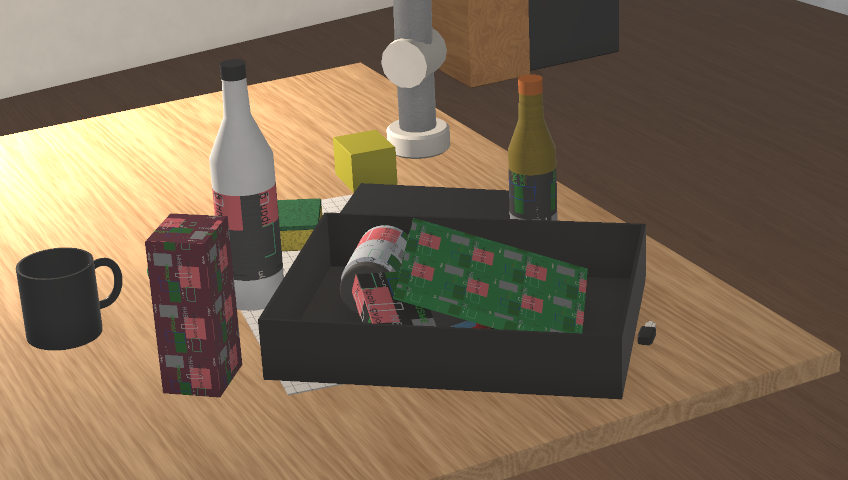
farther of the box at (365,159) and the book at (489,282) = The box.
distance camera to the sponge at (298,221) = 2.31 m.
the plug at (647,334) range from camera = 2.03 m.
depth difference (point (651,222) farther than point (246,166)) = 2.27 m.
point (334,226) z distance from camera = 2.24 m.
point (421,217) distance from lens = 2.21 m.
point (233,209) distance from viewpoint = 2.11 m.
